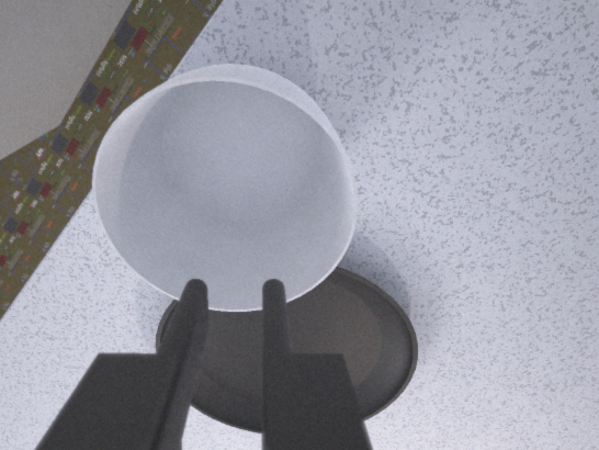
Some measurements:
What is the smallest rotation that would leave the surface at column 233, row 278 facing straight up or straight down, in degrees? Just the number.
87
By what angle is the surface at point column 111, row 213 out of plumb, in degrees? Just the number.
1
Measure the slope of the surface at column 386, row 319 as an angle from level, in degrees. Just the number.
30
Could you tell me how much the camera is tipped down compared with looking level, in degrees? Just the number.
58
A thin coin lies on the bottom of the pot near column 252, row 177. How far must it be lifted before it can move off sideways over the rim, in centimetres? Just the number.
9.2
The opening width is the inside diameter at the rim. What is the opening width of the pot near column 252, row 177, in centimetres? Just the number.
14.4
